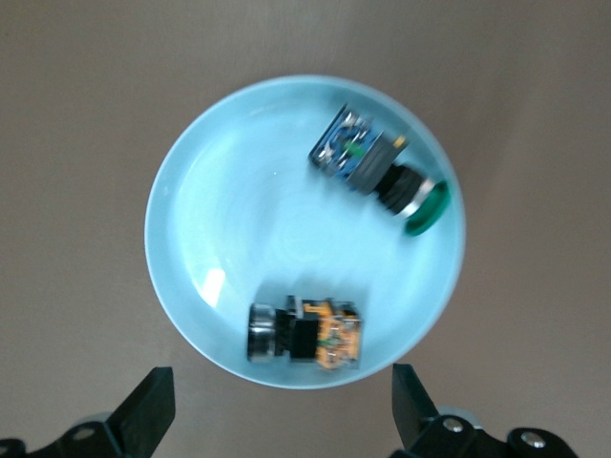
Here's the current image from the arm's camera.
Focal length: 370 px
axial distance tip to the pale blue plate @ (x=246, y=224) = 6.8 cm.
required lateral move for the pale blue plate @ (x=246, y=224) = Left.
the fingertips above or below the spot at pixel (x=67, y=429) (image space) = Above.
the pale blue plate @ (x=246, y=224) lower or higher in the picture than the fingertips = Higher.
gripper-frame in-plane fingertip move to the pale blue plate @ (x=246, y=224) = 2.8 cm left / 6.2 cm up.
